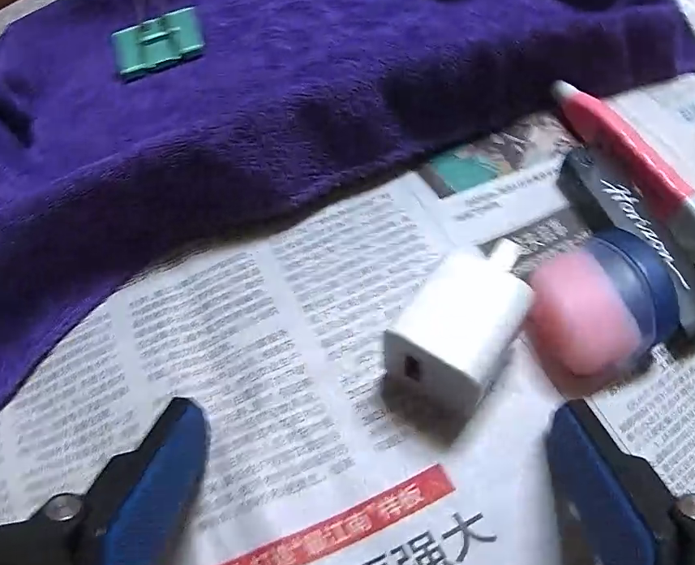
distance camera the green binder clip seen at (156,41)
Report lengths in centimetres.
21.5 centimetres.

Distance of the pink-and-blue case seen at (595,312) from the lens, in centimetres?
11.4 centimetres.

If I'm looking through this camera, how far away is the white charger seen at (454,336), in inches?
4.1 inches.

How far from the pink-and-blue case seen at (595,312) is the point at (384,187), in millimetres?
82 millimetres.

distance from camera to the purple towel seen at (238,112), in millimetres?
138 millimetres.

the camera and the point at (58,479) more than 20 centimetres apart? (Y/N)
N.

